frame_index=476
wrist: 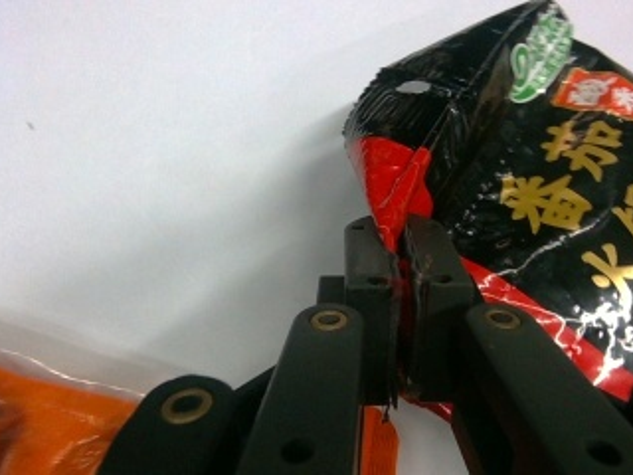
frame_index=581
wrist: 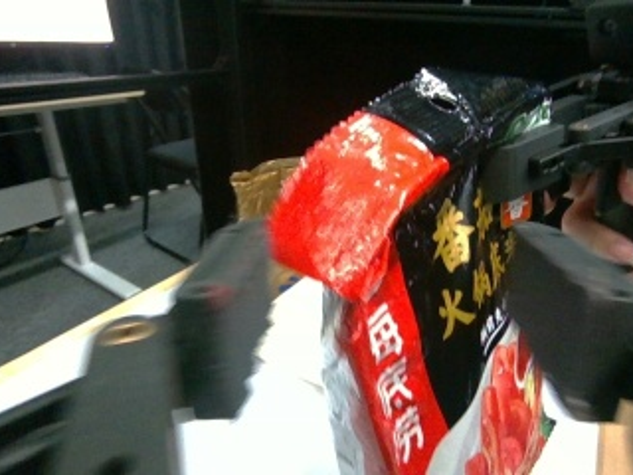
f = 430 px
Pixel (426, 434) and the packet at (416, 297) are 2.0 in apart.
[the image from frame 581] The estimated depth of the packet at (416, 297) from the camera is 5.4 in.
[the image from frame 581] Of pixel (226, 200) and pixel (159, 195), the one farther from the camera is pixel (159, 195).
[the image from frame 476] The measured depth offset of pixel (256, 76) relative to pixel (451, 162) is 2.8 in.
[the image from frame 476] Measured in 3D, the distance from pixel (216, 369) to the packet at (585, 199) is 4.5 in.
